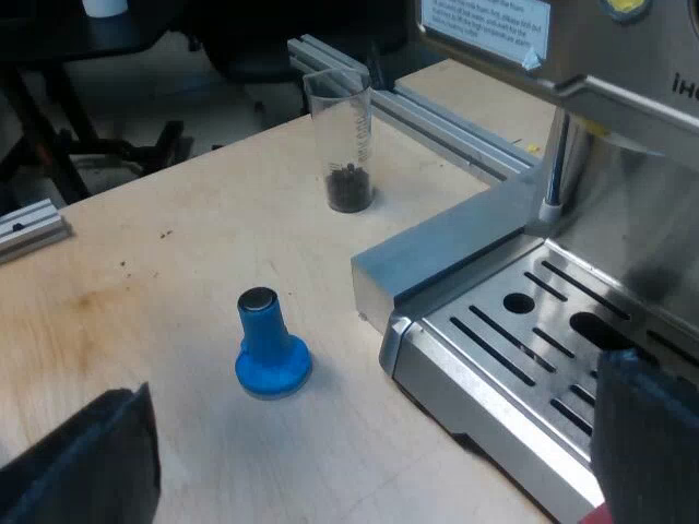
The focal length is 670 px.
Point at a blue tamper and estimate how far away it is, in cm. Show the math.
Position in the image: (273, 365)
Edge pixels: (241, 342), (304, 342)
Apparent span = 304 - 241 = 63 px
Physical span ≈ 4.4 cm
Depth = focal length * physical span / apparent span = 670 * 4.4 / 63 = 46.8 cm
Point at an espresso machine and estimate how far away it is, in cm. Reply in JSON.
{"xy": [566, 266], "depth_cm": 43.2}
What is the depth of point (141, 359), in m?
0.48
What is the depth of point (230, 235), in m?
0.58
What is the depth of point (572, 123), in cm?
38.5
